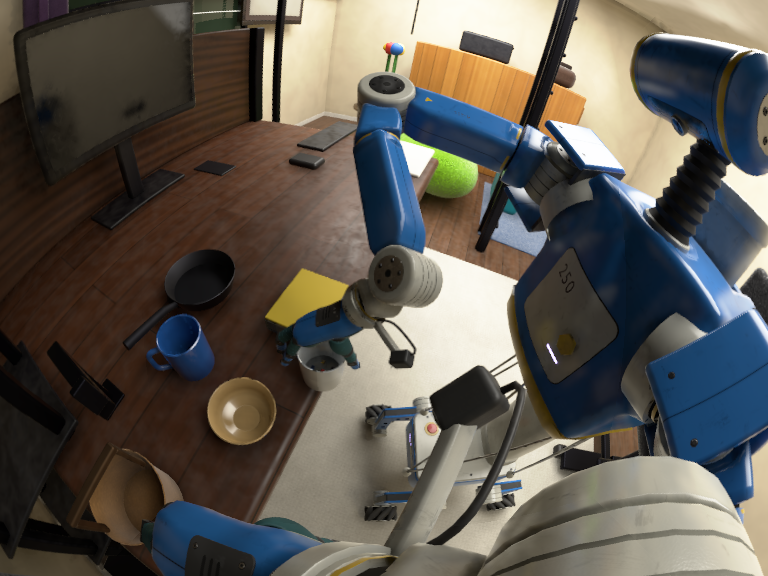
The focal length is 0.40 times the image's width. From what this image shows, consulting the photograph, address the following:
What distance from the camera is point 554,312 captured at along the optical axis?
38.6 centimetres

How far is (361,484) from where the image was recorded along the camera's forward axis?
3.394 feet

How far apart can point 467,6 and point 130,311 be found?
4.119 metres

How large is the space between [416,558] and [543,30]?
4196 mm

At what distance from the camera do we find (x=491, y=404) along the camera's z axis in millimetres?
96

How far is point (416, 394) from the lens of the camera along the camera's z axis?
4.423 ft

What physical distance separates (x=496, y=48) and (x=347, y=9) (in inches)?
80.12

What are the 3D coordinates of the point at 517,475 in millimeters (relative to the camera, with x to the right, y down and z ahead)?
(598, 839, 1114)

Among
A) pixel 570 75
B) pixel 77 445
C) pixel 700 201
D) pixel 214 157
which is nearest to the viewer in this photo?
pixel 700 201

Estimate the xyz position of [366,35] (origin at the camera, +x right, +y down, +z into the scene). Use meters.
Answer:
(-0.224, -3.225, 3.012)

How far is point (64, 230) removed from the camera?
0.649 meters

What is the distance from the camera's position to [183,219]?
80.5 cm

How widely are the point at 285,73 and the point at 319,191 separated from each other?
9.170 ft

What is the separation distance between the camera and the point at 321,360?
57.1 cm

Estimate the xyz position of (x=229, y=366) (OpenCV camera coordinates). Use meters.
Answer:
(-0.299, 0.152, 0.533)

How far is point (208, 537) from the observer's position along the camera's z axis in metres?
0.080

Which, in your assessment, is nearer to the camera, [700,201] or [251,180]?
[700,201]

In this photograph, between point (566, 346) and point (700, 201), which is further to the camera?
point (566, 346)

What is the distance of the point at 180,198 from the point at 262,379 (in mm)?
763

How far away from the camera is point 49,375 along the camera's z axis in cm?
38.5

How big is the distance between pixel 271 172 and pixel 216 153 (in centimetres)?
36.4

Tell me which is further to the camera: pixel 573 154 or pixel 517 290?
pixel 517 290

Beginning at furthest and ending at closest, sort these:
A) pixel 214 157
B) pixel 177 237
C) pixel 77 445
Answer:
pixel 214 157 → pixel 177 237 → pixel 77 445
